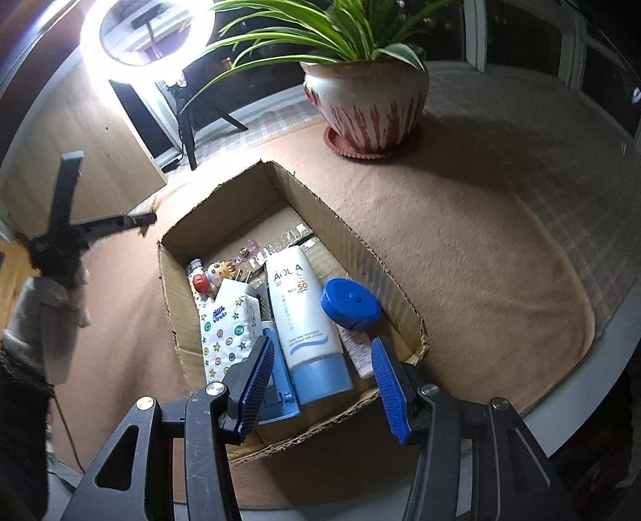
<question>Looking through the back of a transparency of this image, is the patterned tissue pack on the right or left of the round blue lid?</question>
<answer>right</answer>
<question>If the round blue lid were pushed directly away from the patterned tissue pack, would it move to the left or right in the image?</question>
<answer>right</answer>
